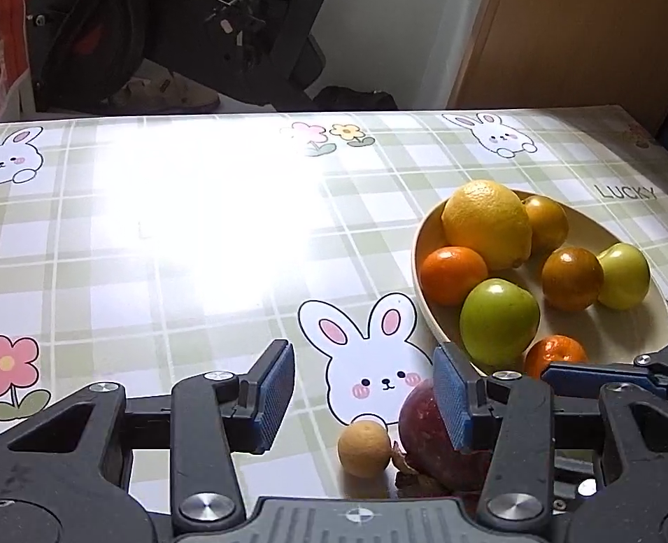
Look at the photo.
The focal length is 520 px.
The point at <558, 415>: less than 20 centimeters from camera?
Yes.
The point at <558, 415> from the small tan longan at <364, 448>, distance? Report lengths in cm.
I'd say 14.4 centimeters.
Say the depth of the small tan longan at <364, 448>. Report lengths in cm.
I'd estimate 22.7 centimeters.
Which is more close to camera, the point at <292, 259> or the point at <21, 380>?
Looks like the point at <21, 380>.
Tell me the distance from the viewpoint to the point at <431, 24>. Report lengths in cm.
121.2 centimeters.
please estimate depth for the point at <215, 16>
Report lengths in cm.
Approximately 75.7 centimeters.
Give the 3D distance separating the point at <431, 24> and the point at <215, 16>. Report lengths in cm.
They're about 67.2 centimeters apart.
If you measured from the camera, would the point at <107, 450> or the point at <555, 1> be closer?
Pretty sure it's the point at <107, 450>.
